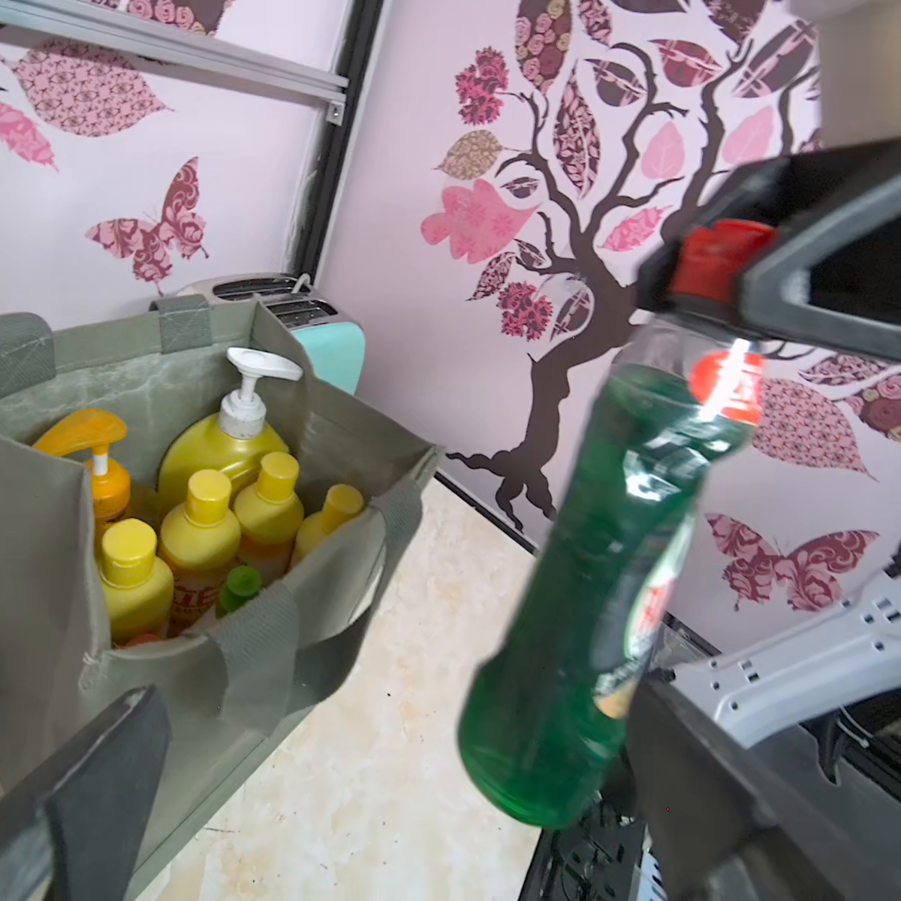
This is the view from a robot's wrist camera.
> can u tell if the green Fairy bottle near (582,625) is left or right of gripper
Right, I think.
> The big yellow white-pump bottle near (229,446) is on the left or the right of the end effector?
Left, that's it.
> How far does the arm still need to advance before the fingertips are even with the big yellow white-pump bottle near (229,446)?
About 12 inches along the axis.
